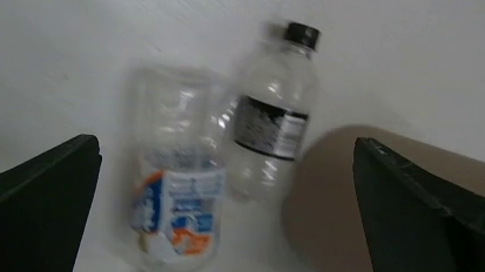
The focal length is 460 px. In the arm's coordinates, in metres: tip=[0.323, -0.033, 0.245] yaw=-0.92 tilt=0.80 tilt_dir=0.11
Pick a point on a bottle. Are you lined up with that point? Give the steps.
Bottle: pixel (281, 83)
Going straight down, the gripper lands at: (91, 56)
Offset right in the image ~ 0.139 m
Offset up in the image ~ -0.025 m
Image right, in the arm's axes = (cos(yaw), sin(yaw)) = (cos(-0.92), sin(-0.92)) = (0.606, -0.796)
Image up, in the arm's axes = (-sin(yaw), cos(yaw)) = (0.796, 0.606)
Move = offset right * image right + offset up * image up = 0.139 * (0.606, -0.796) + (-0.025) * (0.796, 0.606) = (0.064, -0.126) m
Target = tip + move = (0.323, -0.033) + (0.064, -0.126) = (0.387, -0.159) m
Distance to move = sqrt(0.064**2 + (-0.126)**2) = 0.141 m
Lined up (within 0.02 m)? 0.141 >= 0.02, so no
